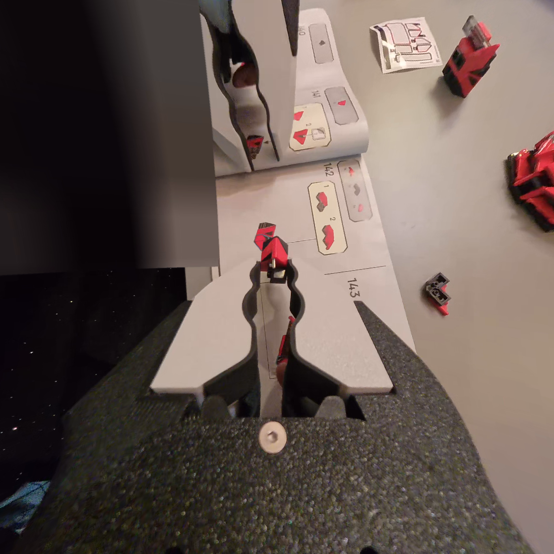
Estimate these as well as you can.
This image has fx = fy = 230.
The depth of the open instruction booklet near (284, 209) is 17.9 centimeters.
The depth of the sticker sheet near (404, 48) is 21.3 centimeters.
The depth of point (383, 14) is 23.1 centimeters.
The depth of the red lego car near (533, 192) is 15.6 centimeters.
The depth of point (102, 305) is 19.8 centimeters.
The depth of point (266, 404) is 14.4 centimeters.
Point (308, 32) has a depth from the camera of 23.2 centimeters.
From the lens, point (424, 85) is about 20.3 centimeters away.
